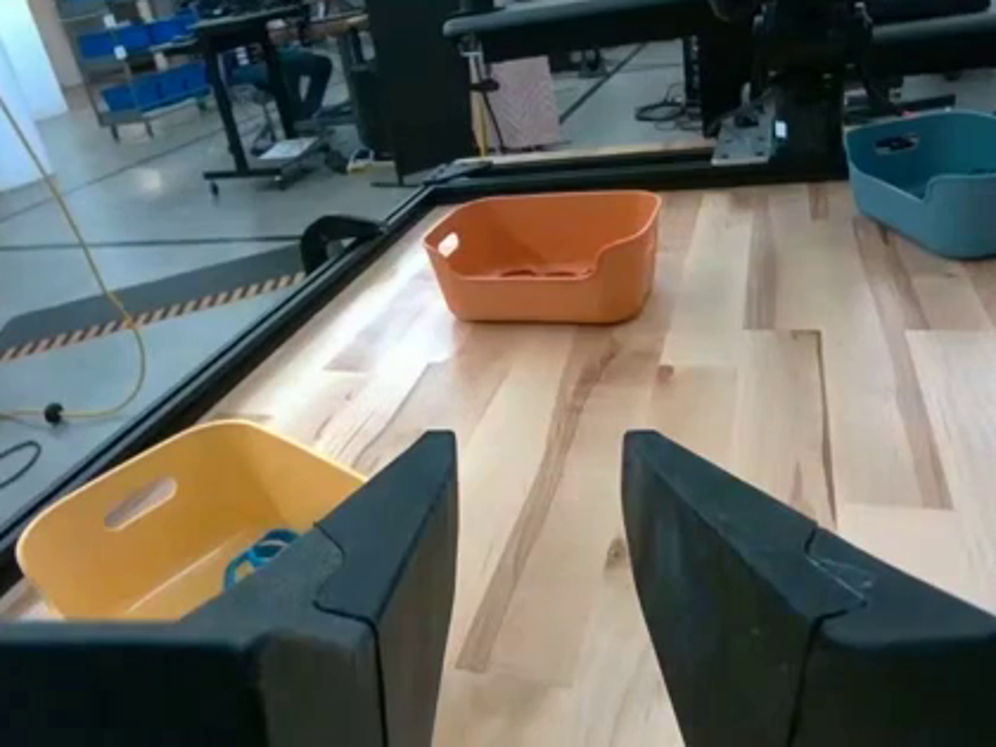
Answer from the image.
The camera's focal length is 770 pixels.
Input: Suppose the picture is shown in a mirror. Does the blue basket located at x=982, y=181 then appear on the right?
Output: No
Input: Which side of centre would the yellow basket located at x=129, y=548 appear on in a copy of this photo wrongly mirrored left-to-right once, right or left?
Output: Right
